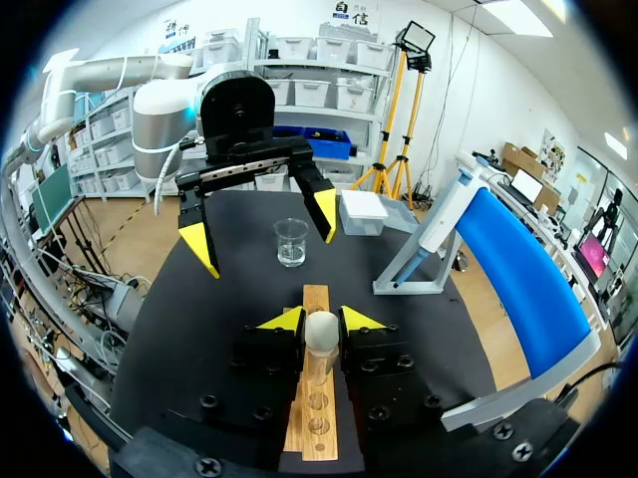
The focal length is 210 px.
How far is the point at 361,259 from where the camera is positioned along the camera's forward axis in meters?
0.475

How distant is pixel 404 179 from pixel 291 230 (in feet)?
7.649

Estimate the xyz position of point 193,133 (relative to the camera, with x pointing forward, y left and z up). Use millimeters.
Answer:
(1523, 1202, 922)

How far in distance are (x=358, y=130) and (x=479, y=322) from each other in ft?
7.128

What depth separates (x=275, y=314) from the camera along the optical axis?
34.3 cm

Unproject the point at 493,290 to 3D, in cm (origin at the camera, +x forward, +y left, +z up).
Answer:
(138.8, -154.1, -51.7)

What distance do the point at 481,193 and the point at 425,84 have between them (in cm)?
236.5

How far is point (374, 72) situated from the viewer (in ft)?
4.168

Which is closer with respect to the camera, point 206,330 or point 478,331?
point 206,330

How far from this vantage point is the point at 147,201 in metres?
1.864

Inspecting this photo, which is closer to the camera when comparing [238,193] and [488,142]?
[238,193]

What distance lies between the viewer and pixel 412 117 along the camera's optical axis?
5.243 feet

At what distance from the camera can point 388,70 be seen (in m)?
1.274

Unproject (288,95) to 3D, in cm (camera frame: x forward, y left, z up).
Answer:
(149.1, 29.6, 117.1)

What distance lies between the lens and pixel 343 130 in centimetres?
206.0

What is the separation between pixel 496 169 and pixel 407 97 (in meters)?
1.211

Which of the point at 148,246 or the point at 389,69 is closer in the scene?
the point at 389,69

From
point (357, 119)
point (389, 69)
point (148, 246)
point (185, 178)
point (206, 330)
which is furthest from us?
point (357, 119)

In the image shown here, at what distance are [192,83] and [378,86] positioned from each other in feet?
6.581

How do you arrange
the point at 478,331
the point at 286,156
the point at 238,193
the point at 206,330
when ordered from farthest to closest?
1. the point at 478,331
2. the point at 238,193
3. the point at 206,330
4. the point at 286,156

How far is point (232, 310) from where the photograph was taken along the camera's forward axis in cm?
33.6

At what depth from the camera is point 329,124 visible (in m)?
2.065

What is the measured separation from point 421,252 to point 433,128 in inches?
96.19
